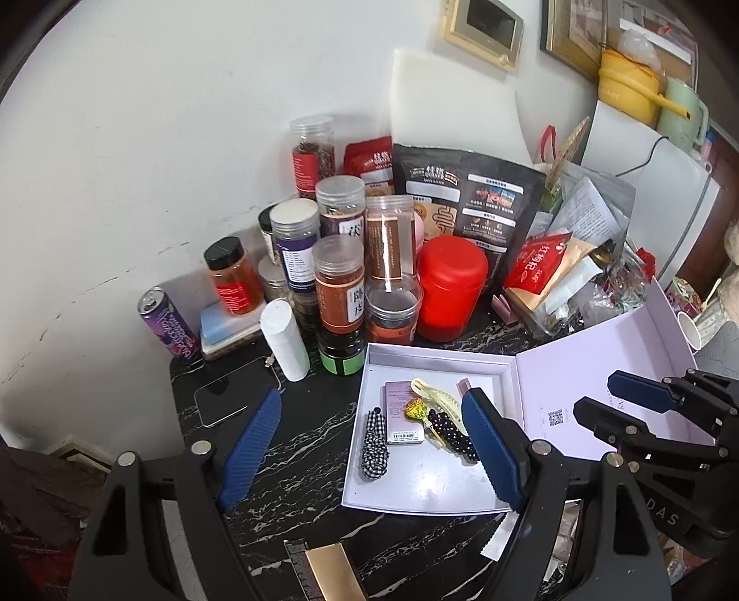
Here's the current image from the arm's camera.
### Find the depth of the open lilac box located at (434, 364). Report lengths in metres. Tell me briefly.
The range from the camera to the open lilac box located at (434, 364) is 0.41 metres.

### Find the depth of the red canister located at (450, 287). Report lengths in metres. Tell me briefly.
The range from the camera to the red canister located at (450, 287) is 0.36 metres.

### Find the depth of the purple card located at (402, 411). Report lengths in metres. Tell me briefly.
The range from the camera to the purple card located at (402, 411) is 0.37 metres.

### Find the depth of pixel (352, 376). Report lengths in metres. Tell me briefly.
The range from the camera to pixel (352, 376) is 0.42 metres.

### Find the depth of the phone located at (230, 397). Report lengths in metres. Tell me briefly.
The range from the camera to the phone located at (230, 397) is 0.39 metres.

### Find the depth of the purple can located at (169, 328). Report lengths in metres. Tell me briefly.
The range from the camera to the purple can located at (169, 328) is 0.36 metres.

